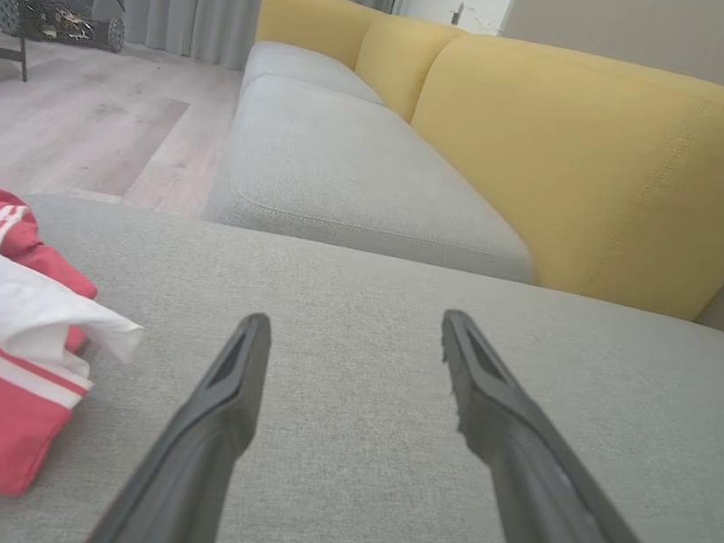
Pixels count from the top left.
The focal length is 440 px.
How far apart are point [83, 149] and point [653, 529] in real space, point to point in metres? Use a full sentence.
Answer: The Euclidean distance from point [83, 149] to point [653, 529] measures 1.675 m.
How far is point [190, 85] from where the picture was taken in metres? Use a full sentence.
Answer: Point [190, 85] is at a depth of 2.614 m.
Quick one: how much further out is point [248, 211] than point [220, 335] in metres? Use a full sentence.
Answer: The depth gap between point [220, 335] and the farther point [248, 211] is 0.324 m.
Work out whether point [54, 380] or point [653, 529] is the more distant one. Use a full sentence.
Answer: Between point [653, 529] and point [54, 380], the one that lies farther from the camera is point [653, 529].
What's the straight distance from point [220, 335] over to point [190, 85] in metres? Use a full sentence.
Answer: The direct distance between point [220, 335] and point [190, 85] works out to 2.751 m.
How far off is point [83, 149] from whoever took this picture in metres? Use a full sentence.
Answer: From the viewpoint of this photo, point [83, 149] is 1.402 m away.
